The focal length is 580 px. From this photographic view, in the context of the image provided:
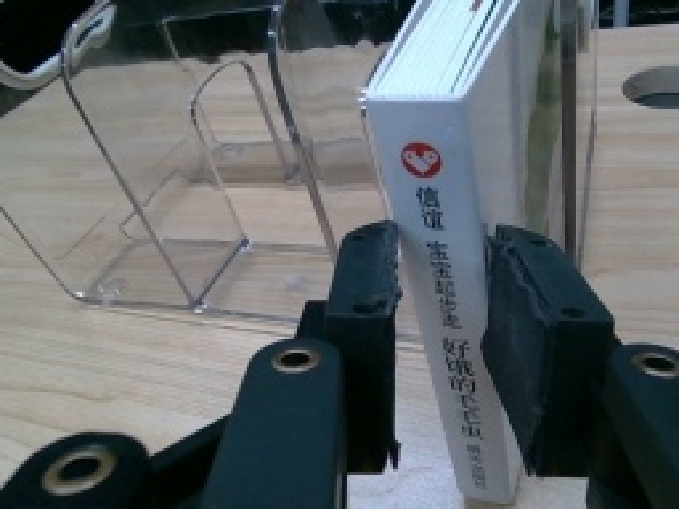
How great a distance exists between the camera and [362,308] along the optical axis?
0.076 meters

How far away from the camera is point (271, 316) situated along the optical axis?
25.3 centimetres

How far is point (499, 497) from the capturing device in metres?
0.162

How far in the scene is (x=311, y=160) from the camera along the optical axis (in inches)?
7.08

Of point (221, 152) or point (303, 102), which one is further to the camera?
point (221, 152)

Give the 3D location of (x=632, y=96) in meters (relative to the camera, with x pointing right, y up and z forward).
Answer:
(0.174, 0.094, 0.326)

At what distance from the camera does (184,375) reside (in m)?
0.244

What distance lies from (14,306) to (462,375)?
0.273 metres

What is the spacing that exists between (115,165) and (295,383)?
173 mm

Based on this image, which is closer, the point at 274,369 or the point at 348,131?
the point at 274,369

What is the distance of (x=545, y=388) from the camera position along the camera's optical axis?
74mm

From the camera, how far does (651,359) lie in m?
0.068

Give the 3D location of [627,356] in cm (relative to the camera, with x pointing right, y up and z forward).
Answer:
(3.6, -1.3, 6.9)

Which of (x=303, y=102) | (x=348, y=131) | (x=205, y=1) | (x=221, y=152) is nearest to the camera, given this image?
(x=303, y=102)

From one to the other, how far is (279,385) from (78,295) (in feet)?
0.863

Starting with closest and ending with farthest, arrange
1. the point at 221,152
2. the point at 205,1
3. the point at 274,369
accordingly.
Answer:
the point at 274,369 < the point at 205,1 < the point at 221,152

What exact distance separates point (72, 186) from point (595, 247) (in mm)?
245

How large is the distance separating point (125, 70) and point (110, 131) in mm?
25

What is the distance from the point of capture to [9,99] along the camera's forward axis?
262 mm

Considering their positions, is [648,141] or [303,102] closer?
[303,102]

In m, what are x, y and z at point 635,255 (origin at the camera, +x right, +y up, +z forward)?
(0.119, -0.001, 0.221)

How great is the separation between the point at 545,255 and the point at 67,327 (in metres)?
0.261

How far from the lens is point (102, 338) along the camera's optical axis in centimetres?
27.7
